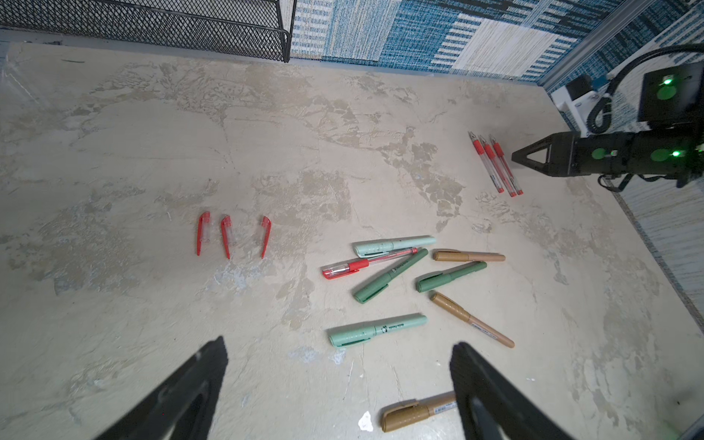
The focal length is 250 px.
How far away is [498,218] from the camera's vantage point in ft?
1.57

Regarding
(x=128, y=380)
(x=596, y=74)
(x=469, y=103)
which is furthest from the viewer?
(x=596, y=74)

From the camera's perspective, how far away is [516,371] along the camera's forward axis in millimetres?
375

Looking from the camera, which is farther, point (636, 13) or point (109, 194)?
point (636, 13)

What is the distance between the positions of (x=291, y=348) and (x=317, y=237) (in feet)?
0.43

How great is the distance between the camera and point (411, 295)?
36.4cm

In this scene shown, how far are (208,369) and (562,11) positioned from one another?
34.62 inches

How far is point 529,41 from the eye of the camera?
635 millimetres

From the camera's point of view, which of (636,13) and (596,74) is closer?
(636,13)

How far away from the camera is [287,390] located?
27.3 centimetres

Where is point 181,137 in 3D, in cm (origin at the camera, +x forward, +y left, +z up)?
(33.5, 23.8, 10.8)

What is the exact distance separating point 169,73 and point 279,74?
16.9 cm

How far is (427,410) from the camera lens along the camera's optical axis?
0.998 feet

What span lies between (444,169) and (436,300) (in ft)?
0.77

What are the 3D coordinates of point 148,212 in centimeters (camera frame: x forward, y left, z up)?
(28.8, 24.5, 0.9)

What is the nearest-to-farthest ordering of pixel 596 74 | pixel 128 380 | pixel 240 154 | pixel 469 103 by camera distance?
pixel 128 380
pixel 240 154
pixel 469 103
pixel 596 74

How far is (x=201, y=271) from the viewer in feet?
0.93

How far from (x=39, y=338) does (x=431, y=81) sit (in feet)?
2.35

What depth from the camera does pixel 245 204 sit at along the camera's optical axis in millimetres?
330

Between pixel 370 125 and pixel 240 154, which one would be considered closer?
pixel 240 154

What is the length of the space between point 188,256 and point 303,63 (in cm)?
38.9

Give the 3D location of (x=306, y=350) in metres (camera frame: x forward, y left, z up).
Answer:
(0.293, 0.054, -0.141)

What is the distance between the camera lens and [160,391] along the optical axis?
0.232 ft
